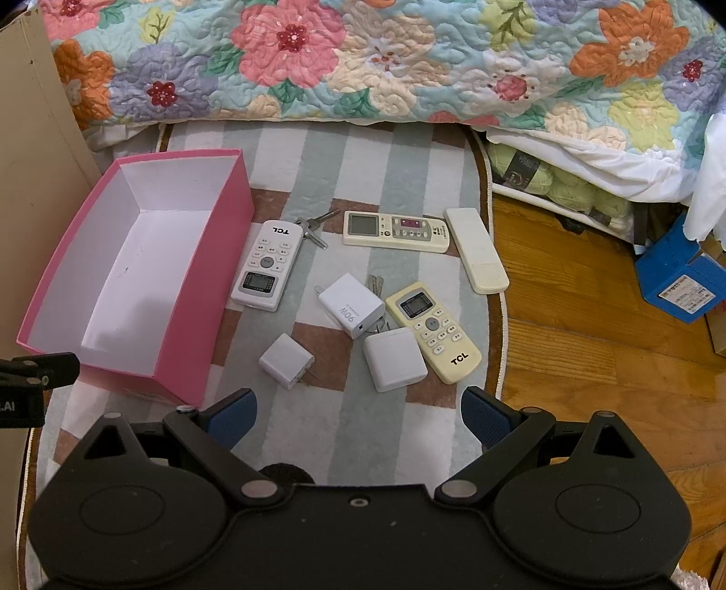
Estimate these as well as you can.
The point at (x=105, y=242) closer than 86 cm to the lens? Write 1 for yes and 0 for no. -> 1
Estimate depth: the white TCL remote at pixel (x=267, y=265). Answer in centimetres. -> 37.2 cm
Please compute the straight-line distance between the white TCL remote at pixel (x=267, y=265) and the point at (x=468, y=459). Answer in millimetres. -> 299 mm
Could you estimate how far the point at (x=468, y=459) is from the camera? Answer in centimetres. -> 30.3 cm
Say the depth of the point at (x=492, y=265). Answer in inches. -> 15.9 in
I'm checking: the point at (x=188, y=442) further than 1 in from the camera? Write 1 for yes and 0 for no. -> 1
